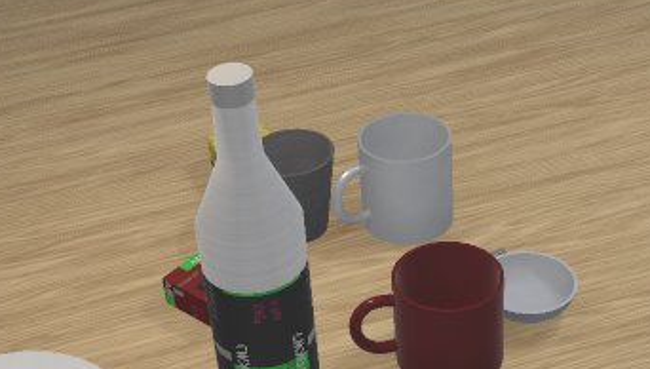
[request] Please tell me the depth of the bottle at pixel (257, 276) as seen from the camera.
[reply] Approximately 826 mm.
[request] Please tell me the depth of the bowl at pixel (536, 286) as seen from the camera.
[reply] Approximately 1043 mm.
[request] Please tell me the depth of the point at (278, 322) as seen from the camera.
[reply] Approximately 853 mm.
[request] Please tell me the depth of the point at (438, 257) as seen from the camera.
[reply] Approximately 985 mm.
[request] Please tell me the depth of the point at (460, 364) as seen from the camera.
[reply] Approximately 939 mm.
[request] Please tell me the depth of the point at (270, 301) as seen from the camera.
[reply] Approximately 840 mm.
